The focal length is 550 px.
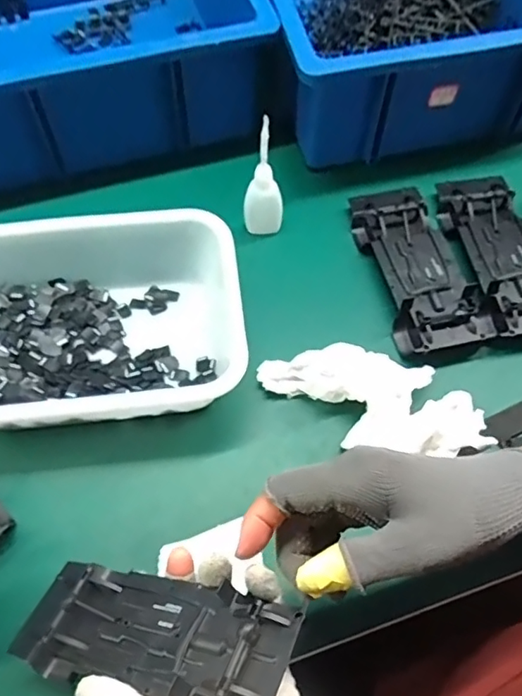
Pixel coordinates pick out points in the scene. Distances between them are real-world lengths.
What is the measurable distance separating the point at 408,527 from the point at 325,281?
336 mm

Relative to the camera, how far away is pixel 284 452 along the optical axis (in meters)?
0.455

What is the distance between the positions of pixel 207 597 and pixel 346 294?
339mm

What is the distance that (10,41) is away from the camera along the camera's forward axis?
735 mm

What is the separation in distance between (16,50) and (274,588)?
67.8 cm

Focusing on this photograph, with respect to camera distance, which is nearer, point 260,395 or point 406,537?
point 406,537

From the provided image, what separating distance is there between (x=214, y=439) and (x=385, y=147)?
0.364 m

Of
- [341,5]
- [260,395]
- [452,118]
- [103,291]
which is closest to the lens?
[260,395]

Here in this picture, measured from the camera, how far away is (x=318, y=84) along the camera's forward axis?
0.547m

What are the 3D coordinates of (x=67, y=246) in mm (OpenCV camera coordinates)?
(-168, -75, 522)

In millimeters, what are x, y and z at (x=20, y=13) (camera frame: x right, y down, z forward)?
(-276, -357, 756)

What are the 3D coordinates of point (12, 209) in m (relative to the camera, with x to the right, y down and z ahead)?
(-0.250, -0.122, 0.611)

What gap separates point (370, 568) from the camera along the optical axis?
26.2 centimetres

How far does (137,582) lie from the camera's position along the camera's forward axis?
1.056 feet

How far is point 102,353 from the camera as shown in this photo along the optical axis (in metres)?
0.501

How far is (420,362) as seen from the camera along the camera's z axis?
48.3 centimetres

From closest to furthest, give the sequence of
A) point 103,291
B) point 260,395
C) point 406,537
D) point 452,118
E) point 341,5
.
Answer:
1. point 406,537
2. point 260,395
3. point 103,291
4. point 452,118
5. point 341,5

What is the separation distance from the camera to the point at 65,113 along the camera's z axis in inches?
22.27

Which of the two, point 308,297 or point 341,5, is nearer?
point 308,297

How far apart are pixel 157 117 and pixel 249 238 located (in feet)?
0.448

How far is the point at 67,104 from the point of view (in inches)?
22.04

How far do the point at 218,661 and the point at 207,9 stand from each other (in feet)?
2.492

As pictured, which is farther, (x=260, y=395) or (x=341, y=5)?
(x=341, y=5)
